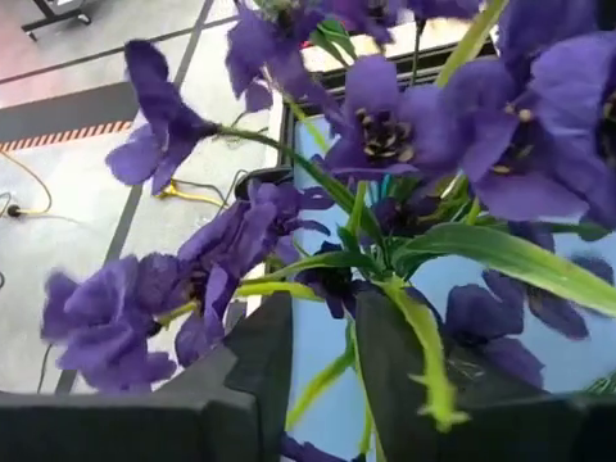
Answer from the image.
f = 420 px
- I need to know if the spot at (62, 114) is closer than 20 feet to the camera.
= Yes.
- Am I right that the spot at (66, 376) is closer to the camera than the spot at (474, 438), or not?
= No.
- Which is further into the scene, the spot at (89, 273) or the spot at (40, 78)?
= spot at (40, 78)
- Is it the case that the spot at (81, 186) lies farther from the camera than the spot at (270, 376)?
= Yes.
- From the spot at (40, 78), how far is the spot at (62, 114)? (in feet)
= 2.3
